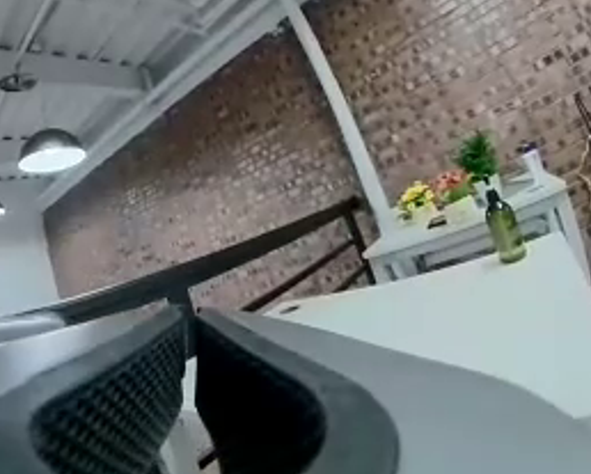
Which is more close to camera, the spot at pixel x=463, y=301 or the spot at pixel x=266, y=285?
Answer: the spot at pixel x=463, y=301
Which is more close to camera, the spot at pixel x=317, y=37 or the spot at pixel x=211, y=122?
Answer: the spot at pixel x=317, y=37
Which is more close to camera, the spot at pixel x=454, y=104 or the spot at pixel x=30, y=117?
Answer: the spot at pixel x=454, y=104
